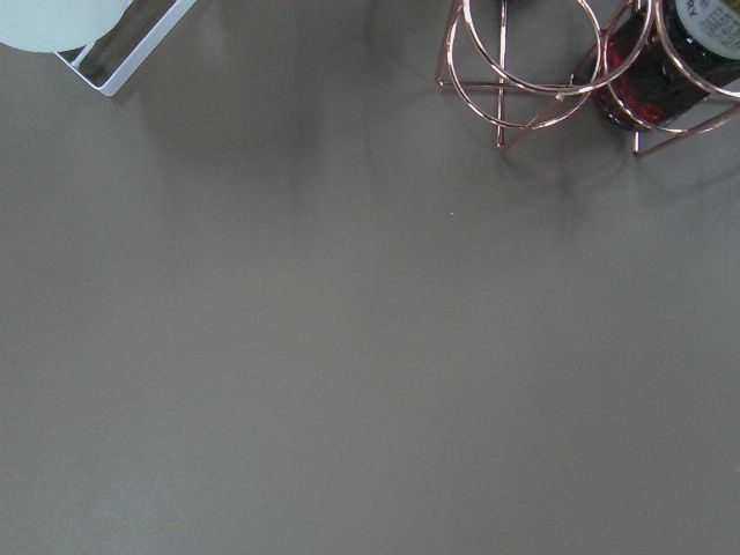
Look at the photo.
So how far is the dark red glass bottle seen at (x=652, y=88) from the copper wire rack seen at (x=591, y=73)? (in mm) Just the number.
47
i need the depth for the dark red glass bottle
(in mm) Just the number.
303
